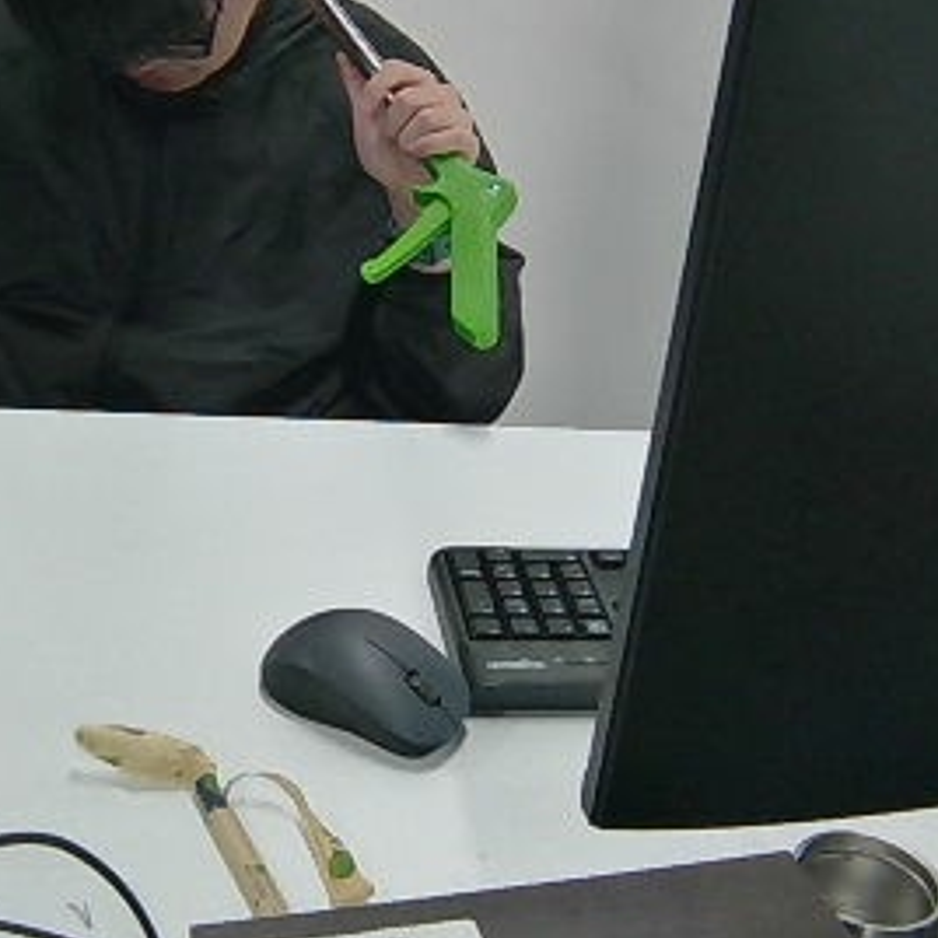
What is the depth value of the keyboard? Around 83.8 centimeters
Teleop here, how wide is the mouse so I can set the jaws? Around 5.8 centimeters
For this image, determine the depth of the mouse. Around 77.1 centimeters
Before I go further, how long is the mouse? Around 9.7 centimeters
